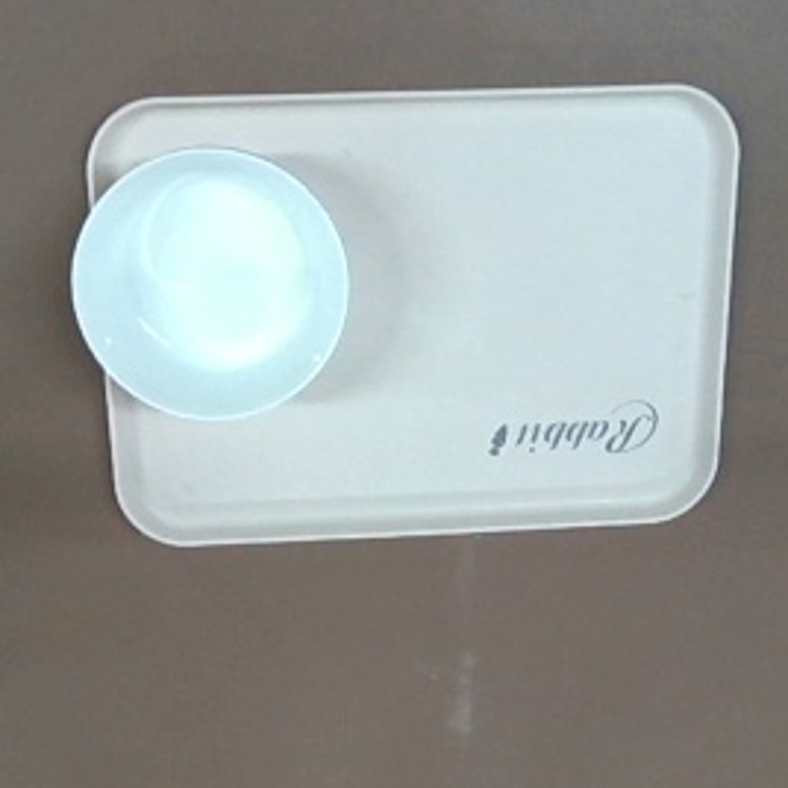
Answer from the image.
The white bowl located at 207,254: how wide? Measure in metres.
Around 0.12m across.

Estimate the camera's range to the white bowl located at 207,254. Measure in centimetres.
Estimated at 53cm.

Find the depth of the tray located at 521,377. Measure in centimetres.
It's 57cm away.

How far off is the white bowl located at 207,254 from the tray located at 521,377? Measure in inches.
Estimated: 7in.

